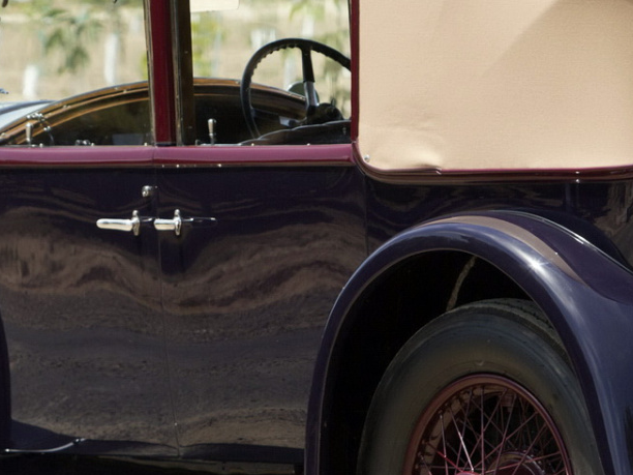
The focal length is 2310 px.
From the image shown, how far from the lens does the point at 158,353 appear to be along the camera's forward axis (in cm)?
622

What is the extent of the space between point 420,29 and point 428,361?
0.84 metres

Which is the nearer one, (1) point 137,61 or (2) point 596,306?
(2) point 596,306

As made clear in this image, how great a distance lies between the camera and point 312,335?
19.5 ft

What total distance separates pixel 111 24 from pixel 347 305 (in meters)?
2.15

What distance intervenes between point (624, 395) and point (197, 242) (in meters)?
1.41

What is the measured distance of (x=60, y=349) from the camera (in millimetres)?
6450

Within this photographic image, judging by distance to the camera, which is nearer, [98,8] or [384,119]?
[384,119]

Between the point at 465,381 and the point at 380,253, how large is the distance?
1.21ft

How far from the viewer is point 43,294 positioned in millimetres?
6451

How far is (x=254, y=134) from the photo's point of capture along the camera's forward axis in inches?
242

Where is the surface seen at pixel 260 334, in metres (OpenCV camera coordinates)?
(-0.15, 0.25, 6.04)

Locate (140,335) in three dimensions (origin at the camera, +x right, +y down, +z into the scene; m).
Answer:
(-0.48, 0.27, 6.25)

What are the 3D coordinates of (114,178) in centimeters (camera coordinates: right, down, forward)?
(-55, -16, 627)

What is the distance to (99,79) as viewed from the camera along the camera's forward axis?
27.2 ft

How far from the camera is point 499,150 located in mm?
5633

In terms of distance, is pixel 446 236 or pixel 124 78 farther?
pixel 124 78

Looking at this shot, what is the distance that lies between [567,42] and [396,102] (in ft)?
1.55

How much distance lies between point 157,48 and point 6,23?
0.69m

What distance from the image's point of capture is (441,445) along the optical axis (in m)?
5.65

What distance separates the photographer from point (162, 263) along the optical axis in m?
6.17
